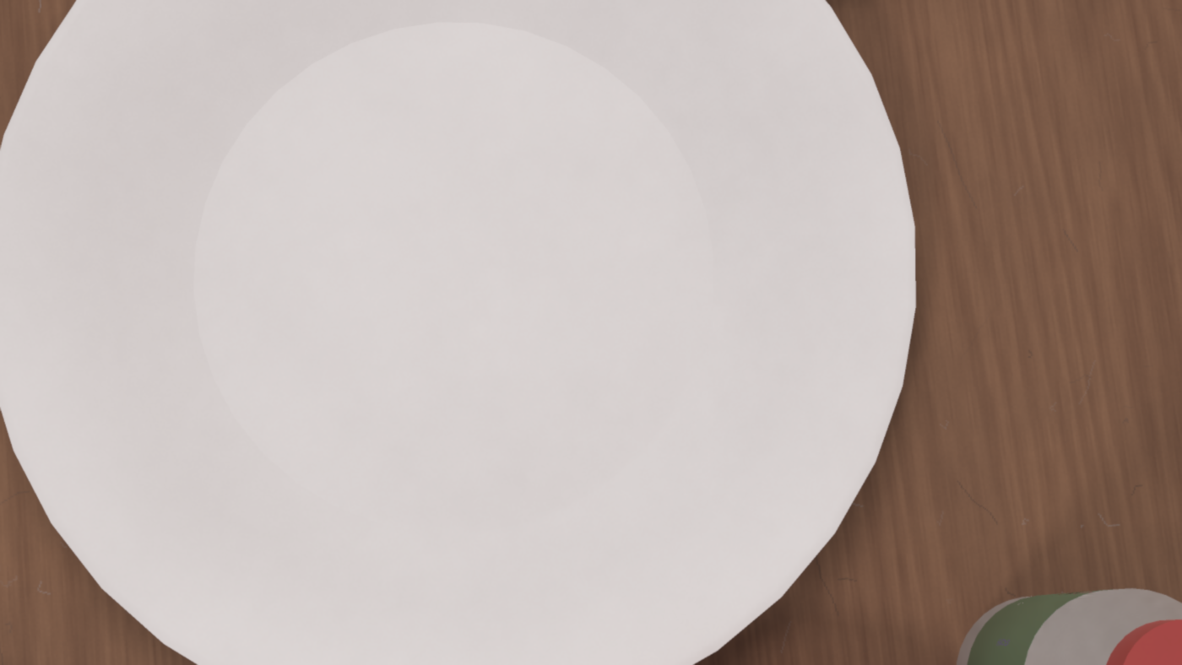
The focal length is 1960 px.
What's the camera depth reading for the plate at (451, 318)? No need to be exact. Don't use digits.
five hundred fifty millimetres

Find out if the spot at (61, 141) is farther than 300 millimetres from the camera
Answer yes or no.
yes

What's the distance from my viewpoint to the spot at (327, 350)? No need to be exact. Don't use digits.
five hundred forty-eight millimetres

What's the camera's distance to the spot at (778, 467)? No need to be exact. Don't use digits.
five hundred thirty-three millimetres

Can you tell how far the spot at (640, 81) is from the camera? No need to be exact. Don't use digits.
five hundred sixty millimetres

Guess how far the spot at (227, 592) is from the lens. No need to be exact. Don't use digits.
five hundred twenty-five millimetres

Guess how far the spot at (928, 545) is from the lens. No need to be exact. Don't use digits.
five hundred forty-six millimetres

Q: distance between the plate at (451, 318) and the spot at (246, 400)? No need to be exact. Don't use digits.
sixty-one millimetres

